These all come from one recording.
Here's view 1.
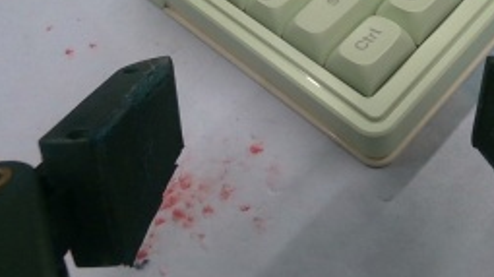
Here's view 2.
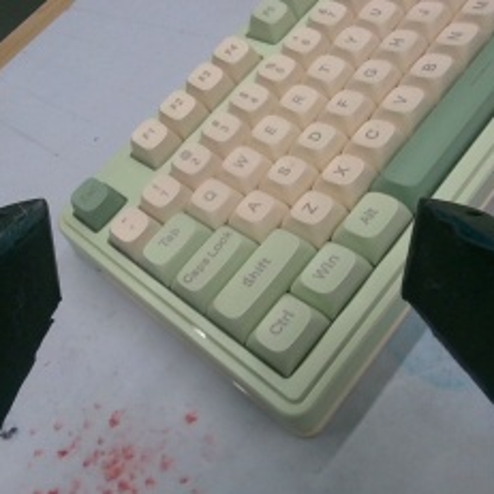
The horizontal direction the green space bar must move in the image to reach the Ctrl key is left.
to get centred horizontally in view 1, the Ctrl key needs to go left.
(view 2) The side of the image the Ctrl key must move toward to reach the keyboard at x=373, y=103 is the right.
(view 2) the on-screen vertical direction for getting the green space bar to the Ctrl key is down
